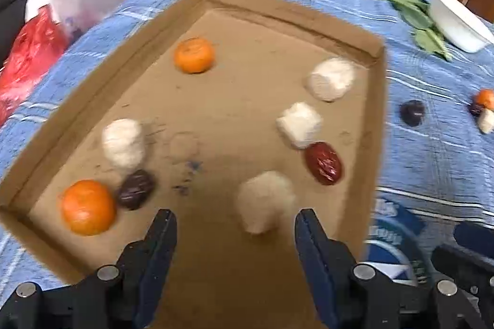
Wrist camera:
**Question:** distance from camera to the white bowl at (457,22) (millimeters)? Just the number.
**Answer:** 321

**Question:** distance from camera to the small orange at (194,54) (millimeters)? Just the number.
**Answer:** 229

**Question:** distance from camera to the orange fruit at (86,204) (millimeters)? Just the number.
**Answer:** 145

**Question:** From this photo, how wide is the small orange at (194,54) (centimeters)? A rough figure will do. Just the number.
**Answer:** 3

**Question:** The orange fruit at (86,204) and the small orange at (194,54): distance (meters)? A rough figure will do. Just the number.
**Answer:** 0.14

